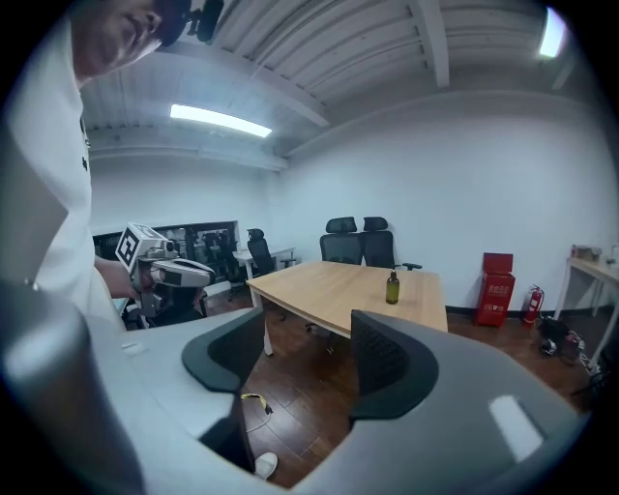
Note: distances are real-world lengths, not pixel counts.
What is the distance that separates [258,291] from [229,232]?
1.79m

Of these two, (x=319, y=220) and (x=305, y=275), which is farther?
(x=319, y=220)

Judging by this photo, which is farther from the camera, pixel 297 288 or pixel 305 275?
pixel 305 275

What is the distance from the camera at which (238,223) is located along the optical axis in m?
2.25

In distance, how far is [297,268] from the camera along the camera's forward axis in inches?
45.71

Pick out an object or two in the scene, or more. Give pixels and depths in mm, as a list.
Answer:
- bottle (394, 289): 522 mm

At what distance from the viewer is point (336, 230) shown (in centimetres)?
134.2

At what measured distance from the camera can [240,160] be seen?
1.78 meters

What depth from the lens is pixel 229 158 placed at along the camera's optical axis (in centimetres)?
165.6

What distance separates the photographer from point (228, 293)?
6.702ft

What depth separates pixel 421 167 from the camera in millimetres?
1058

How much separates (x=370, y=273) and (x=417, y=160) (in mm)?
1148

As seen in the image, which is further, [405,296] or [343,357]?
[343,357]

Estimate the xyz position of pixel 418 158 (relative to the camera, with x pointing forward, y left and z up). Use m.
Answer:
(1.052, -1.000, 0.809)

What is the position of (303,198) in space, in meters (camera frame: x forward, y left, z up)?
(2.071, 0.108, 0.679)

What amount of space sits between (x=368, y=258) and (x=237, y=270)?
1.59 m

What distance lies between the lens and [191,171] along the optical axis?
1695 mm

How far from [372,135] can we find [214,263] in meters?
2.77
